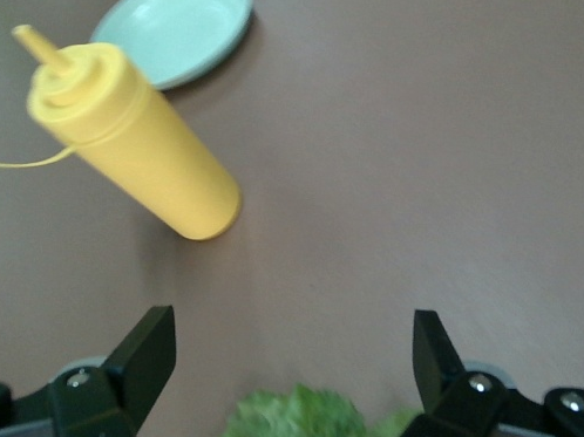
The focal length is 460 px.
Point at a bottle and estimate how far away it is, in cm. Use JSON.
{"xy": [88, 97], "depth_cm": 24.6}
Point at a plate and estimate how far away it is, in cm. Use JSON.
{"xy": [182, 21], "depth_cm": 53.8}
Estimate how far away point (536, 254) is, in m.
0.299
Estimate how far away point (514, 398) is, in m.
0.107
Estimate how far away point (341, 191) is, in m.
0.364
